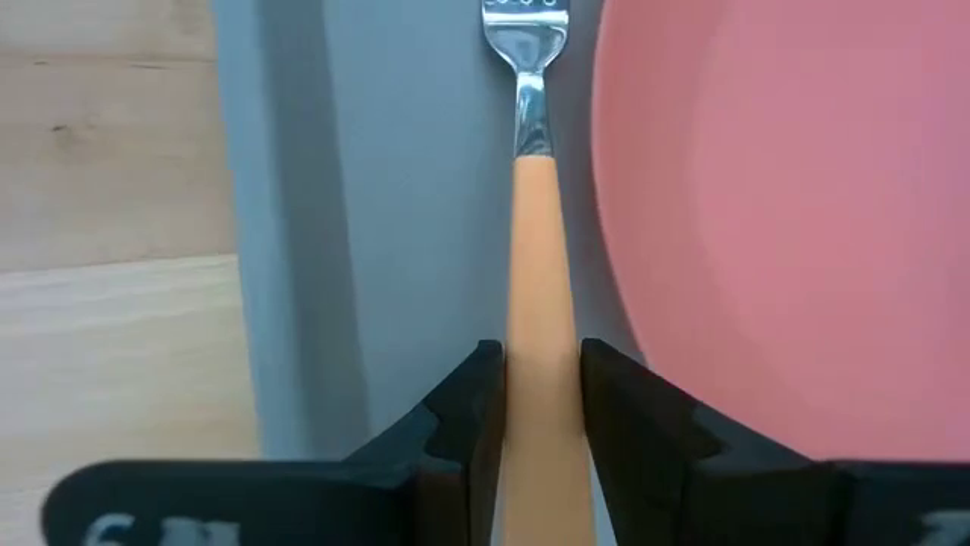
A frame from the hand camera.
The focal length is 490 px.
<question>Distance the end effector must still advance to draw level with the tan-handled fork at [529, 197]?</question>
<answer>0.014 metres.</answer>
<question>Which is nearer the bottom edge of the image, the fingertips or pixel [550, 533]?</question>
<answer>Pixel [550, 533].</answer>
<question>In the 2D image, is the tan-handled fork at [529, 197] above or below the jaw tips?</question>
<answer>Above.</answer>
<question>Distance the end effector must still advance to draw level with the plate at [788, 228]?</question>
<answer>0.059 metres.</answer>
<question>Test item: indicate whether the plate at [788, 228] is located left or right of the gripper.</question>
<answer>Right.</answer>
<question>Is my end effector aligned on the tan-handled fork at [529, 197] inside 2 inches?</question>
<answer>Yes.</answer>
